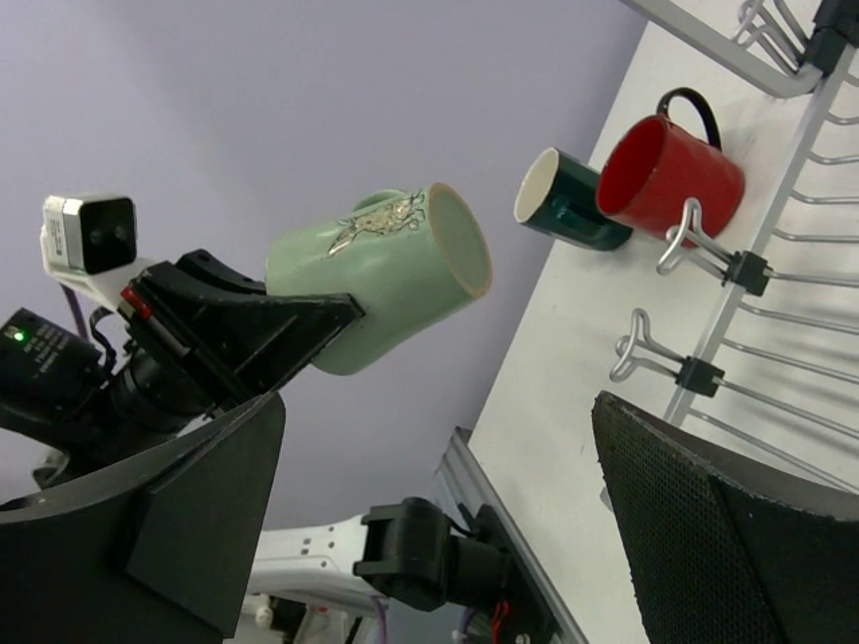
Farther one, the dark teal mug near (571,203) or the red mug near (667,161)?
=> the dark teal mug
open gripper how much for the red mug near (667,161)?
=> about 116 millimetres
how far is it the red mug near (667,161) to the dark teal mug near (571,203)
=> about 129 millimetres
